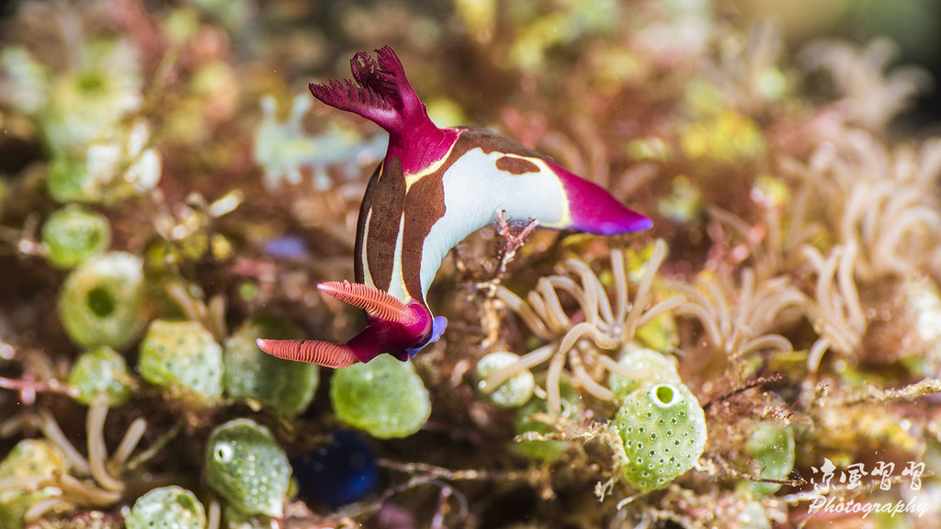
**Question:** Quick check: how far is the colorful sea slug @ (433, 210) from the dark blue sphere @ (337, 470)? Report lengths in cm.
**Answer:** 3 cm

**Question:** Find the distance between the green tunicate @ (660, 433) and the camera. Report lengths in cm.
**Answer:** 5 cm

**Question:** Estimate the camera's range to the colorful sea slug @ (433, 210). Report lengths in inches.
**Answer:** 2 in

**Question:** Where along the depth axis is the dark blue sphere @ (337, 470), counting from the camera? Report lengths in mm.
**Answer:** 65 mm

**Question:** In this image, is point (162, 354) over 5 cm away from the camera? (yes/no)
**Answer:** Yes

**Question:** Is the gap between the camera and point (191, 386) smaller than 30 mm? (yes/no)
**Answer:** No

